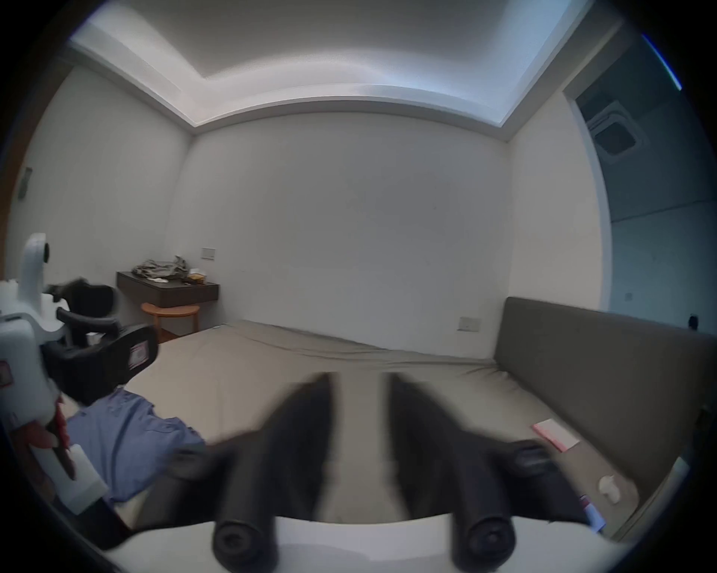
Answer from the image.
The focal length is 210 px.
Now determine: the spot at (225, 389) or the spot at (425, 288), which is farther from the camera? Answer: The spot at (425, 288) sits farther back.
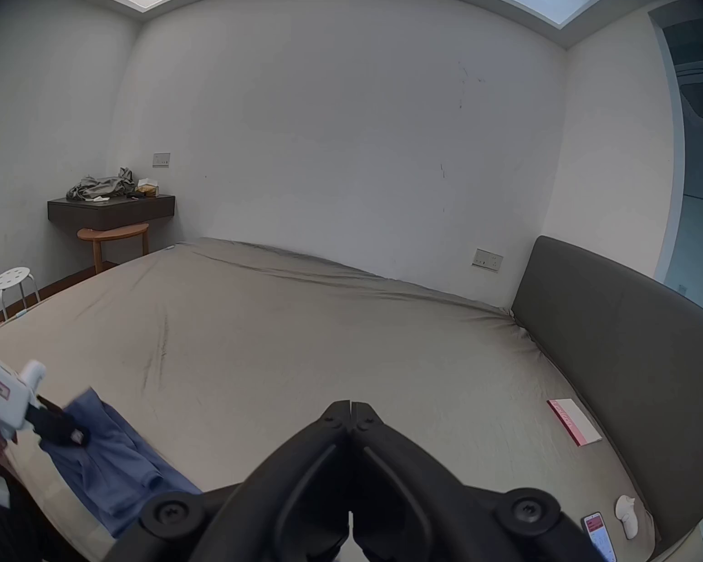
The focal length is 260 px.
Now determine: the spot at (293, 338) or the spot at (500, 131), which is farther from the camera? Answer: The spot at (500, 131) sits farther back.
